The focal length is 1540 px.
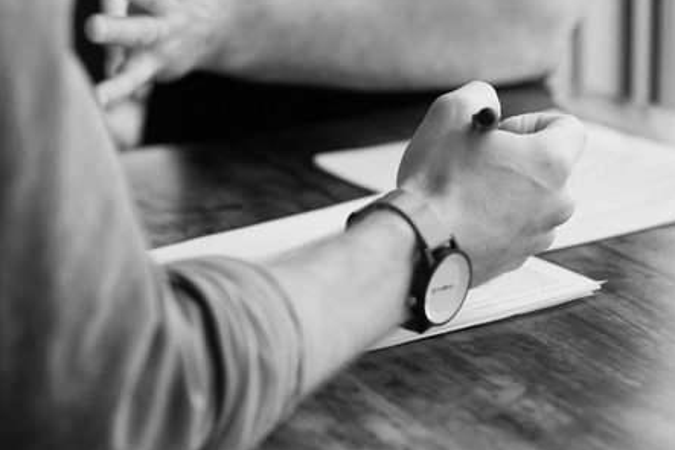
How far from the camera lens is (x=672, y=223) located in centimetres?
131

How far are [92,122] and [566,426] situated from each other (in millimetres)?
360

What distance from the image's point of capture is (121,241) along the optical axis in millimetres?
761

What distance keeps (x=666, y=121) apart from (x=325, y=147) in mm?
368

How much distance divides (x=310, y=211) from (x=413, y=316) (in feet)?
1.21

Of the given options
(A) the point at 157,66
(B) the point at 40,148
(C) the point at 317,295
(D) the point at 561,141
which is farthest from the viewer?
(A) the point at 157,66

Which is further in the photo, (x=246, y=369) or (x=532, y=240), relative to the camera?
(x=532, y=240)

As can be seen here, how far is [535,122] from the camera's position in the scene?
113 centimetres

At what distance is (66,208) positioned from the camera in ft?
2.38

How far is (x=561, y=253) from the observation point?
125cm

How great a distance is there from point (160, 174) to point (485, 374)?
0.57 meters

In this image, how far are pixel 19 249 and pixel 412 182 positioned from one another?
1.24ft

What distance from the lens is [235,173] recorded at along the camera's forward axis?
4.89ft

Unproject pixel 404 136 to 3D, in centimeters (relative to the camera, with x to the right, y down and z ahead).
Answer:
(7, -9, 159)

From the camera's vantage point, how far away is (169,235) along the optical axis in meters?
1.29

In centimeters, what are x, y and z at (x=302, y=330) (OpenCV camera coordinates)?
(-2, 6, 88)

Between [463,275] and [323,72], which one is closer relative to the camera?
[463,275]

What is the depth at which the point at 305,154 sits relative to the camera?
1.54 metres

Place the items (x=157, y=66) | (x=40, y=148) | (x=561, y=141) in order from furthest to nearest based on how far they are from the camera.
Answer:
(x=157, y=66)
(x=561, y=141)
(x=40, y=148)

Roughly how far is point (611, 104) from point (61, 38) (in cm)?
107

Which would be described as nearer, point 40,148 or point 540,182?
point 40,148

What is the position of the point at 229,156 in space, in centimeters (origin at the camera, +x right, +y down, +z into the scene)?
(-11, -7, 155)

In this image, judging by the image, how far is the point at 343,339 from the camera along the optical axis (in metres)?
0.91
